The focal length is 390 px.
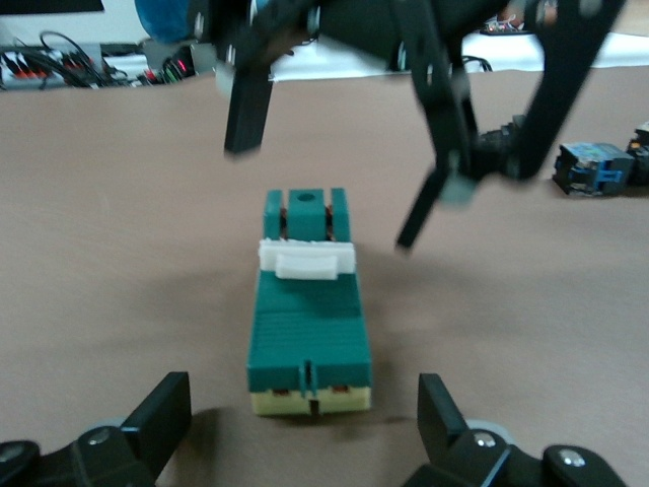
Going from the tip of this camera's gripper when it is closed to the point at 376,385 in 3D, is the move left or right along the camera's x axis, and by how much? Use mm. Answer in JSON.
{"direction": "right", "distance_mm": 30}

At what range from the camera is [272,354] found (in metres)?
0.135

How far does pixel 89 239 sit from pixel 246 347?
15.0cm

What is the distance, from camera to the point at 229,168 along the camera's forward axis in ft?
1.149

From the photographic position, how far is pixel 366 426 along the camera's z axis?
14.2cm

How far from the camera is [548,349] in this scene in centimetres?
17.1

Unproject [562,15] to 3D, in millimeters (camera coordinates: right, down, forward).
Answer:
(64, -63, 106)

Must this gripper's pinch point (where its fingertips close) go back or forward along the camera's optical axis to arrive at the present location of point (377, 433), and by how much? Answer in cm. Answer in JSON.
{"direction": "back", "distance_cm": 2.4}

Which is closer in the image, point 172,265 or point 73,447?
point 73,447

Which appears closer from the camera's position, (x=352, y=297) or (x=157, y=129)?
(x=352, y=297)

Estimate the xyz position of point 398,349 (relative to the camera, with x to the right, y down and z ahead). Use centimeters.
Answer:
(3.1, 4.5, 17.3)

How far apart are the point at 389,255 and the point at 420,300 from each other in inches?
1.64

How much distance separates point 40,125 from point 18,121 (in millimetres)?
46

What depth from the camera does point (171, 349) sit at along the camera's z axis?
0.574ft

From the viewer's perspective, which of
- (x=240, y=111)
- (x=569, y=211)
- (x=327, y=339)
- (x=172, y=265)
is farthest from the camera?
(x=569, y=211)

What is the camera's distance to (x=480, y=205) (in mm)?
285

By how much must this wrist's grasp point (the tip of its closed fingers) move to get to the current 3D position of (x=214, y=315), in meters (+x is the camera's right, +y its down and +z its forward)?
(-0.045, -0.029, 0.029)

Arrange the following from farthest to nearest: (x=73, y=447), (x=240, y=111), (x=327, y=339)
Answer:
(x=240, y=111), (x=327, y=339), (x=73, y=447)

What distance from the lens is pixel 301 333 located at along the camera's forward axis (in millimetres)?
142

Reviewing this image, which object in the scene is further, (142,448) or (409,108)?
(409,108)

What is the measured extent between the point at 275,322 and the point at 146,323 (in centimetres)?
8.1

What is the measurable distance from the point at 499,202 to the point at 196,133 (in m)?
0.325

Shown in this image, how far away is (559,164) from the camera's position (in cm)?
30.9

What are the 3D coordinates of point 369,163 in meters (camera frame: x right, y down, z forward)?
(0.038, -0.076, 0.354)

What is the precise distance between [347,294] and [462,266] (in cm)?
9.7

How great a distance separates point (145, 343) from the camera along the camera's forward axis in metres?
0.178

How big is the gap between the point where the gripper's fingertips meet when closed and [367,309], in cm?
5.3
